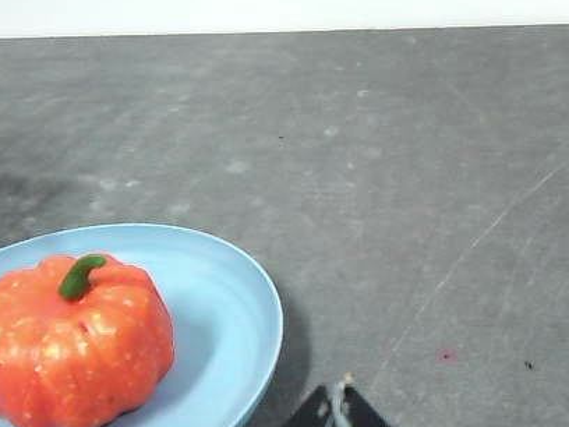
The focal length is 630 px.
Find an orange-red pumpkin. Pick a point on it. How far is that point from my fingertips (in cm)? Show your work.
Where the fingertips would meet: at (334, 401), depth ≈ 13.4 cm
Orange-red pumpkin: at (70, 345), depth ≈ 23.7 cm
Forward = object depth - fingertip depth = 23.7 - 13.4 = 10.3 cm
Right of the fingertips ≈ -9.9 cm
Down from the fingertips ≈ -0.1 cm
Straight-line distance = sqrt(forward^2 + right^2 + down^2) = sqrt(10.3^2 + (-9.9)^2 + (-0.1)^2) = 14.3 cm
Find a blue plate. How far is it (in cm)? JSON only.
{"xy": [228, 310], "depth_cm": 32.4}
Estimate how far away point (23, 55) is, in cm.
72.0
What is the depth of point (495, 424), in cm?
26.3
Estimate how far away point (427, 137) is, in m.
0.485
